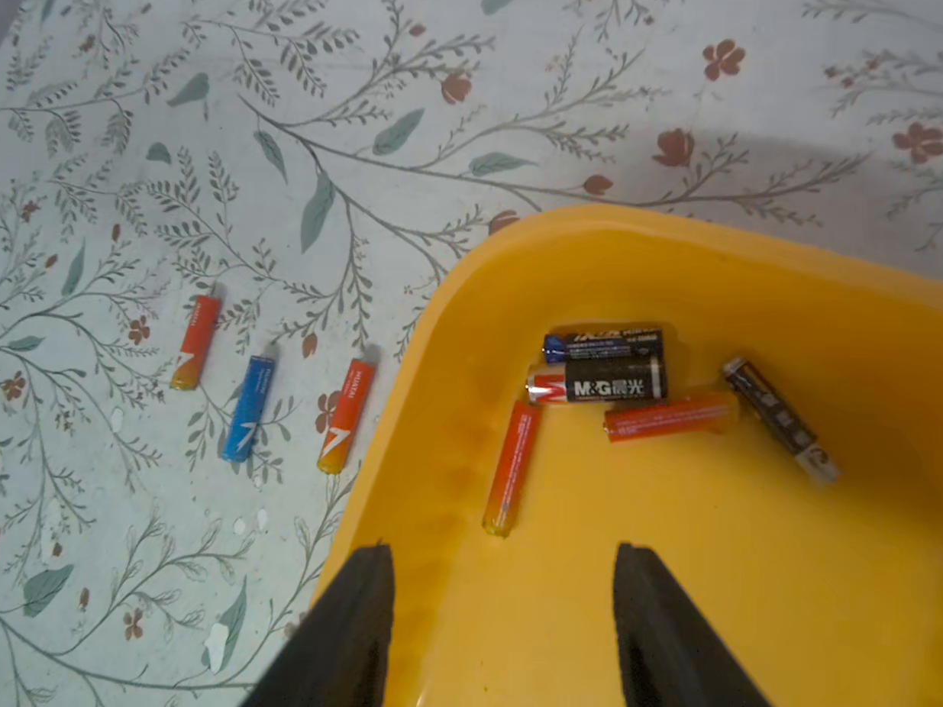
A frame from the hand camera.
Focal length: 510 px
Along the approach vector, what's the offset from the TCP to the blue-black battery at pixel (260, 366)? No need to be exact. Use a full sentence.
The forward distance from the fingertips along the approach axis to the blue-black battery at pixel (260, 366) is 0.13m.
how far in front of the tool tip is the orange battery at pixel (363, 372), along the approach
No need to be exact. Use a full sentence.
The gripper's remaining advance to be level with the orange battery at pixel (363, 372) is 0.12m.
How far must I translate sideways so my jaws align with the blue-black battery at pixel (260, 366)? No need to be exact. Use a full sentence.
For the fingers to line up with the blue-black battery at pixel (260, 366), the hand should shift 0.11m to the left.
Relative to my fingertips, how far to the side is the orange battery at pixel (363, 372)? No need to be exact. Use a full sentence.
Measured left/right from the fingertips, the orange battery at pixel (363, 372) sits 0.06m to the left.
